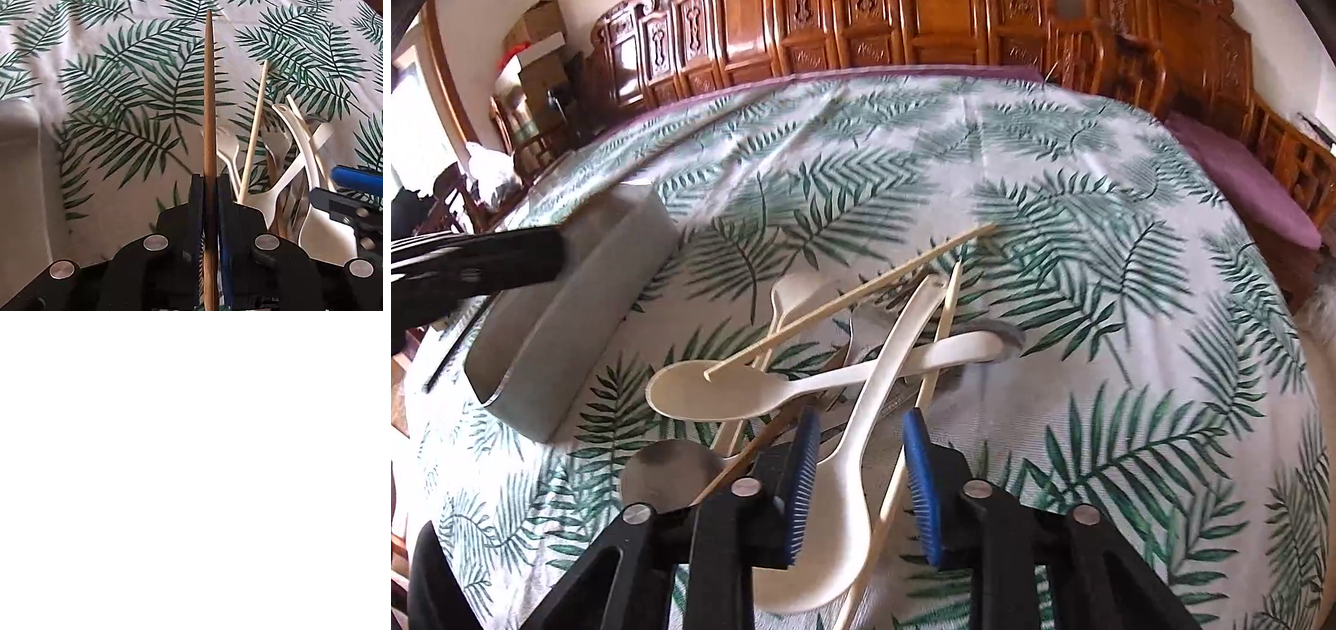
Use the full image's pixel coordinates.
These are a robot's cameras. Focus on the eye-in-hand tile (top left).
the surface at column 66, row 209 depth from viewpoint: 0.22 m
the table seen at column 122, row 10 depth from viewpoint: 0.35 m
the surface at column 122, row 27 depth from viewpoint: 0.33 m
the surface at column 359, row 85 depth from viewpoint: 0.32 m
